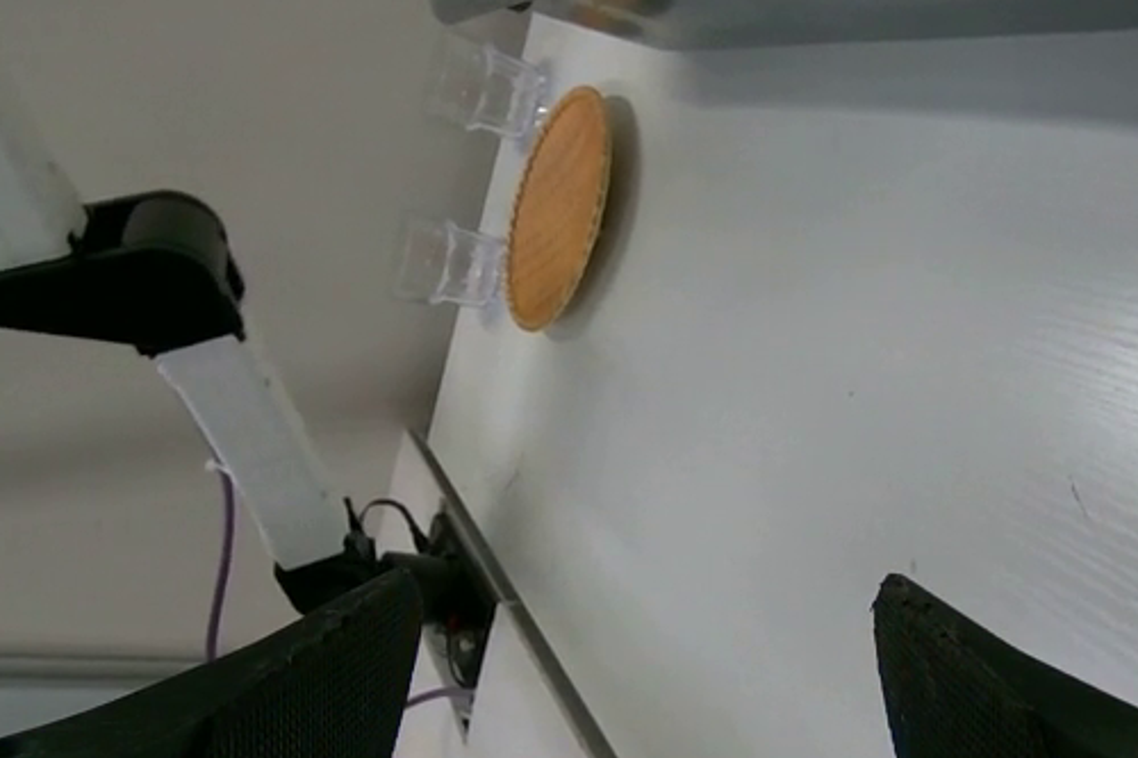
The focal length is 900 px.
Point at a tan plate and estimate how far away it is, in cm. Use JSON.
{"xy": [565, 174], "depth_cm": 67.4}
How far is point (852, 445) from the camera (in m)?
0.372
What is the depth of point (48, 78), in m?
0.745
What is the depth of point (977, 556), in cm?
30.8
